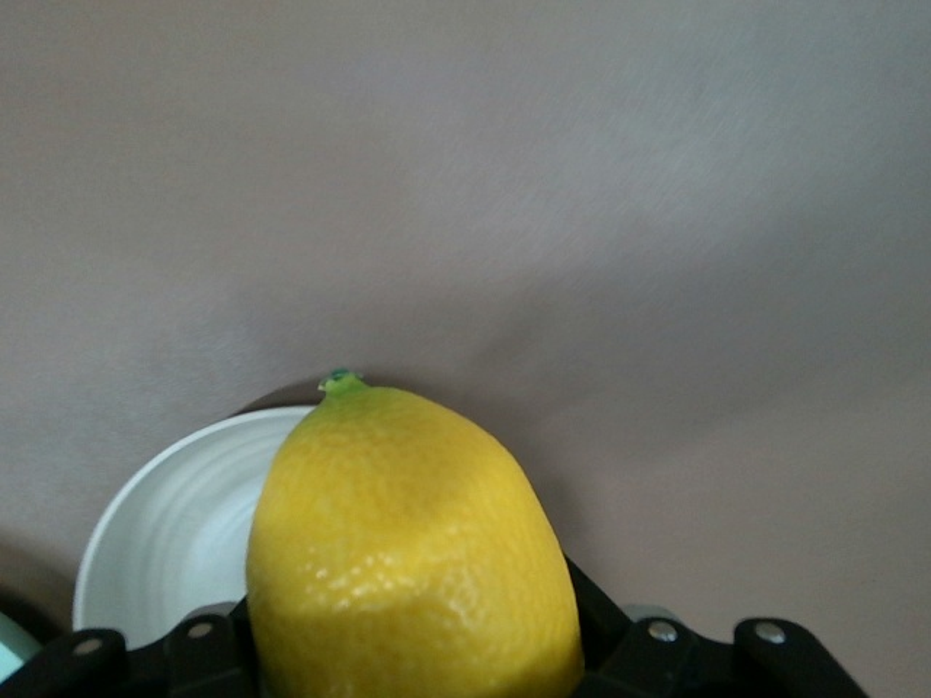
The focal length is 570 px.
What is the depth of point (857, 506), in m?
0.226
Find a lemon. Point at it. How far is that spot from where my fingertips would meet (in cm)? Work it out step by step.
Where the fingertips would meet: at (432, 556), depth ≈ 16.4 cm
Lemon: at (409, 575), depth ≈ 9.3 cm
Ahead = object depth - fingertip depth = 9.3 - 16.4 = -7.1 cm
Right of the fingertips ≈ 0.1 cm
Down from the fingertips ≈ -2.3 cm
Distance = √(ahead² + right² + down²) = √((-7.1)² + 0.1² + (-2.3)²) = 7.5 cm
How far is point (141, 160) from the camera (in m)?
0.215
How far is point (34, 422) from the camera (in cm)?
23.4
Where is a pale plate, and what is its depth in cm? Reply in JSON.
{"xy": [166, 548], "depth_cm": 22.8}
